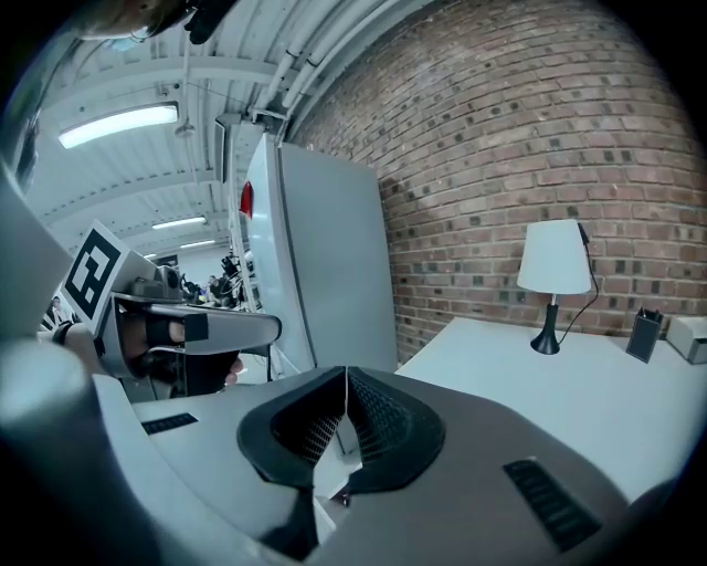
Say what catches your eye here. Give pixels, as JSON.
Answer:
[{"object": "white lamp", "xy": [557, 262]}]

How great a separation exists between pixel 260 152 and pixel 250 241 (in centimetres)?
45.5

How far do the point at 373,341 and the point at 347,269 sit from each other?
0.371 metres

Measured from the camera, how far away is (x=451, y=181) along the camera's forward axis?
560mm

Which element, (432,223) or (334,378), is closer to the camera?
(334,378)

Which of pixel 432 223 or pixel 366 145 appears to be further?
pixel 366 145

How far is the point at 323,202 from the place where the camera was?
56.9 cm

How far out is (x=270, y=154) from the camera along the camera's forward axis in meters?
0.428

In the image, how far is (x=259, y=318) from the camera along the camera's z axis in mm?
126

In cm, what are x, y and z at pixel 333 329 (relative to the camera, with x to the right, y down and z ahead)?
(-6.1, 17.1, 61.8)

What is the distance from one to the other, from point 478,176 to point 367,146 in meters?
0.645

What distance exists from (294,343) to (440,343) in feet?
1.637

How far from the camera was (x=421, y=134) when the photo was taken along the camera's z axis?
0.576 meters

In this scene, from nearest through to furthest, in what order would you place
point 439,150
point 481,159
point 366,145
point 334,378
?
point 334,378 → point 481,159 → point 439,150 → point 366,145

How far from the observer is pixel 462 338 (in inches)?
19.96

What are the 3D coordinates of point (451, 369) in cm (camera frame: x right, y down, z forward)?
(27.3, 22.8, 38.2)

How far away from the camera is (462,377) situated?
344mm

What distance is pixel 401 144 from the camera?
26.11 inches
